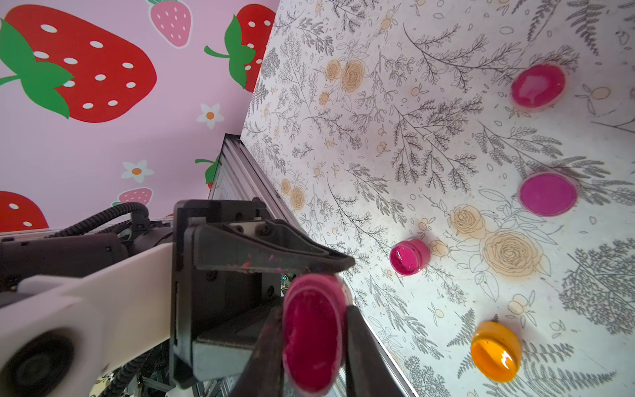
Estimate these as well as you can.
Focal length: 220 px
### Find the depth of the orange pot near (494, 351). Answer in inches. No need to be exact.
Estimated at 7in.

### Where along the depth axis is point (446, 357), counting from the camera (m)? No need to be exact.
0.23m from the camera.

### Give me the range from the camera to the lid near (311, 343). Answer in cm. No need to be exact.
About 8cm from the camera.

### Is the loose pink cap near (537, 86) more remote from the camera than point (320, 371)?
Yes.

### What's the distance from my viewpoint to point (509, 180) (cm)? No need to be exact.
Roughly 19cm.

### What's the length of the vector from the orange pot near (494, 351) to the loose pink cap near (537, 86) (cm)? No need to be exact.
It's about 20cm.

